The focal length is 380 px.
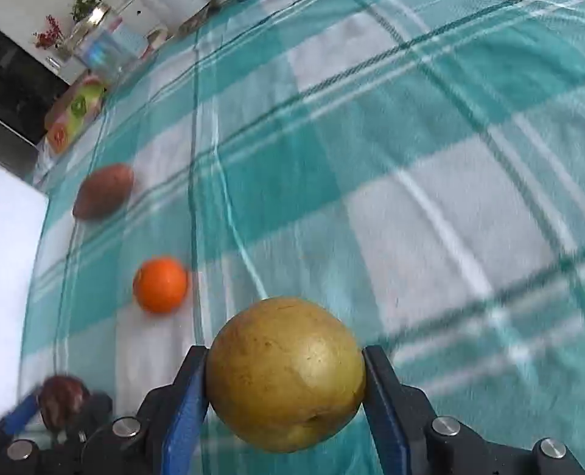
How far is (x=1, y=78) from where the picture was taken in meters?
2.294

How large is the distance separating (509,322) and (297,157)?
5.85 inches

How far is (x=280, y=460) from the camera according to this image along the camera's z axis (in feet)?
0.452

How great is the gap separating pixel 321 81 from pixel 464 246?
0.158 meters

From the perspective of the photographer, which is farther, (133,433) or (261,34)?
(261,34)

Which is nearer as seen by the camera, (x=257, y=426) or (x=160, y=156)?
(x=257, y=426)

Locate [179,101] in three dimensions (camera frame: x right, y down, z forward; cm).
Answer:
(-11.3, -13.9, 35.1)

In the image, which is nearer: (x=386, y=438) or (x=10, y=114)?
(x=386, y=438)

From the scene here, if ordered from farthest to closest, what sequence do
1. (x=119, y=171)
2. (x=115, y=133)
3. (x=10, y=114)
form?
(x=10, y=114)
(x=115, y=133)
(x=119, y=171)

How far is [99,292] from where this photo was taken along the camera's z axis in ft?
0.882

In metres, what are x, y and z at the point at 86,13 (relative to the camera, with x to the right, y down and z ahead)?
(-1.569, -1.763, 2.197)

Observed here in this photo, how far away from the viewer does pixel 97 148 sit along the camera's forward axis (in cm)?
43.2

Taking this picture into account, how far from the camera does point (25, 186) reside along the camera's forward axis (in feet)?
1.380

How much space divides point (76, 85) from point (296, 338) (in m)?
3.025

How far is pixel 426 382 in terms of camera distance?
12.7 centimetres

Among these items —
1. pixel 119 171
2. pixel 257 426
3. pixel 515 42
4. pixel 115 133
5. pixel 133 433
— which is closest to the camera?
pixel 133 433

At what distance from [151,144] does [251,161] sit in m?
0.150

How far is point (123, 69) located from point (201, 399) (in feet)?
1.756

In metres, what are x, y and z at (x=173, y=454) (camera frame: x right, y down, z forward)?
(-0.026, 0.047, 0.068)

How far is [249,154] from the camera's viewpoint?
9.60 inches

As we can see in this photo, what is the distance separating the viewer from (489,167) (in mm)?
153

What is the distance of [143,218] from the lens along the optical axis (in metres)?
0.277

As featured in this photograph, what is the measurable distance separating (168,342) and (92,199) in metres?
0.170
